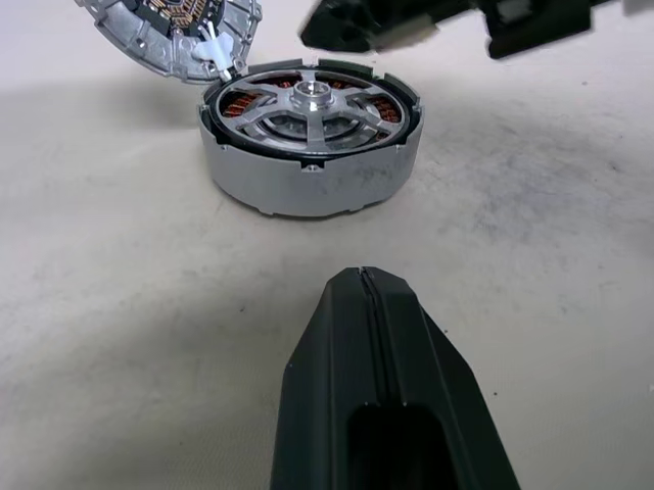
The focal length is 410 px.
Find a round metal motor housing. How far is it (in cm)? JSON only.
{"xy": [305, 179], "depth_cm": 14.4}
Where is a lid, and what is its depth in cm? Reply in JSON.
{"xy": [196, 41], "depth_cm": 17.7}
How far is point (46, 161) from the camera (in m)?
0.18
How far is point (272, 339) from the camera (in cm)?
12.2
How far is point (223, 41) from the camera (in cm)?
18.4
